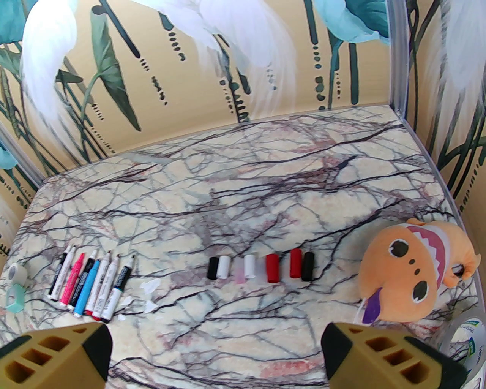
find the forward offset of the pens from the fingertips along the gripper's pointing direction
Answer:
~22.6 cm.
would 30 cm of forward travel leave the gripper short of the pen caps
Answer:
No.
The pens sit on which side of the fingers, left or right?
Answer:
Left.
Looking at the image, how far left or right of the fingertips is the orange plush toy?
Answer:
19.3 cm right.
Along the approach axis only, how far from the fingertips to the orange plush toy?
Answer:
~6.6 cm.
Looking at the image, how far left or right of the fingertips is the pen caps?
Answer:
6.9 cm right.
